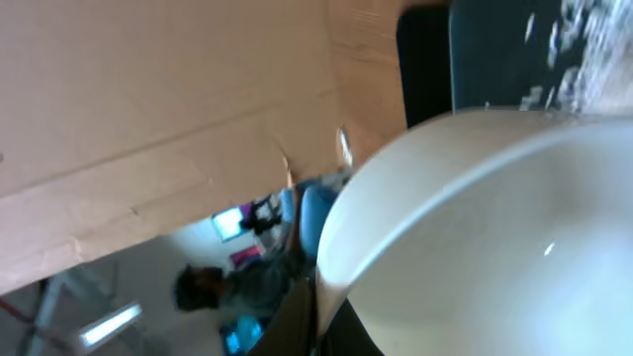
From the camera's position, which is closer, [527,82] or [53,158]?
[527,82]

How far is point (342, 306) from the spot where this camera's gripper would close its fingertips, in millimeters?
24

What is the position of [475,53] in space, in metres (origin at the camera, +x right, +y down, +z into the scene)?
(0.113, -0.089, 0.227)

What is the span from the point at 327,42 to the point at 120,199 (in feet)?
1.25

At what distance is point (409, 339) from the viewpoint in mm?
126

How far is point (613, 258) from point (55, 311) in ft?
11.78

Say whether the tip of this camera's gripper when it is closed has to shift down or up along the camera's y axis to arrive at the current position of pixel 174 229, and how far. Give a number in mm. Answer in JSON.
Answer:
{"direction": "down", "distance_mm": 48}

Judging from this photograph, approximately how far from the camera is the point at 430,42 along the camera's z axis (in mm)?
244

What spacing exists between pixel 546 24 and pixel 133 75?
435 millimetres

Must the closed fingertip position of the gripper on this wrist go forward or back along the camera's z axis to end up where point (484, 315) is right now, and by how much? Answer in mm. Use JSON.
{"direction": "forward", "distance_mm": 30}

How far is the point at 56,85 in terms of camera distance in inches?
15.26

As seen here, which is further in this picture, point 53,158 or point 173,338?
point 173,338

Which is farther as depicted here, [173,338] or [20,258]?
[173,338]

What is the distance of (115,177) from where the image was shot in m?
0.45

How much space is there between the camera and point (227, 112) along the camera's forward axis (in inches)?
18.45

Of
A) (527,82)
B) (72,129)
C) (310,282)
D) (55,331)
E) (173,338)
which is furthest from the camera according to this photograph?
(173,338)

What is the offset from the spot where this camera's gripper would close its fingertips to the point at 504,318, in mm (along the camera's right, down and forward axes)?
(73, 20, 28)

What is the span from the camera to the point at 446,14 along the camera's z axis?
9.22 inches

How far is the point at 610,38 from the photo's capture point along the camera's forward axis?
15.1cm

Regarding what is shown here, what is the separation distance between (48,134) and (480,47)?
0.49 metres

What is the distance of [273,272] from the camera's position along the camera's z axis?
1482 mm

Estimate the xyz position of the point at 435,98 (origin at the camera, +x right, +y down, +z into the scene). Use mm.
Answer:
(97, -66, 264)

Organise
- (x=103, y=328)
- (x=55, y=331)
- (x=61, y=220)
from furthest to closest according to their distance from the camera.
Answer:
(x=103, y=328)
(x=55, y=331)
(x=61, y=220)

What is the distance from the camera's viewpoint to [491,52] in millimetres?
215

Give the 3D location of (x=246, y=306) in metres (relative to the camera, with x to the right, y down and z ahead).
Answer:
(-0.336, 0.605, 1.522)

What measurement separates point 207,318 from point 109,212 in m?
3.69

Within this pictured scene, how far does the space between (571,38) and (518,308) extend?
14.2 cm
